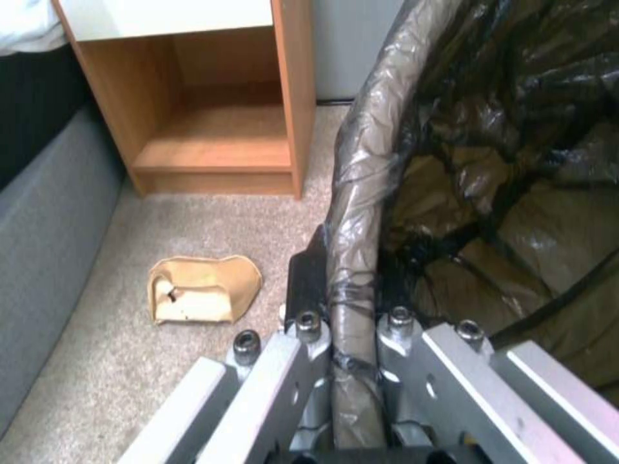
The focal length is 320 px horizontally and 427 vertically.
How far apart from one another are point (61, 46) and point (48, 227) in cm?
24.6

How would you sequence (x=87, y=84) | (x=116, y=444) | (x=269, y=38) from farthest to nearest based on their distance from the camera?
(x=269, y=38) → (x=87, y=84) → (x=116, y=444)

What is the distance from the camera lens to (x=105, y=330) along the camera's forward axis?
0.573m

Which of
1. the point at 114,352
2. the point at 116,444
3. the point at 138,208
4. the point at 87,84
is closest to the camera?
the point at 116,444

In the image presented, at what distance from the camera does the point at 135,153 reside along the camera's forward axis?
747 millimetres

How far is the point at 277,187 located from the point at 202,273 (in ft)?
0.801

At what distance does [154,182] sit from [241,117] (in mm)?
244

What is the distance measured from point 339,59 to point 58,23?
61.3 cm

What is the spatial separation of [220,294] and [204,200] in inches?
10.21

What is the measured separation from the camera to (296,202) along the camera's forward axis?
72.5 cm

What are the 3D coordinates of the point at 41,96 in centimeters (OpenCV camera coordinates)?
(-45.9, -18.0, 54.3)

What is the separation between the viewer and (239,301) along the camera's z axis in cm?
56.0

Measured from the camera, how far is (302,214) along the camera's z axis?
0.701 metres

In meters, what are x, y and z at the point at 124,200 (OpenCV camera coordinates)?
(-0.442, -0.066, 0.760)

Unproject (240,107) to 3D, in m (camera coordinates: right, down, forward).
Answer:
(-0.188, -0.260, 0.857)

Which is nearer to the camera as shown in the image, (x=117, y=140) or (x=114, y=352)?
(x=114, y=352)

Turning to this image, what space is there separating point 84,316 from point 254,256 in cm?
32.2

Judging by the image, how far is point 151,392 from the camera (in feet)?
1.658

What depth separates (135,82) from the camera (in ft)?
2.418

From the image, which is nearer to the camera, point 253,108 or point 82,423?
point 82,423

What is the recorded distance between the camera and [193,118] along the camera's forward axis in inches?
33.00

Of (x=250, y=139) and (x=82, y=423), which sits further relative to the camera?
(x=250, y=139)

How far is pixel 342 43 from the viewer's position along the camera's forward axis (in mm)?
846
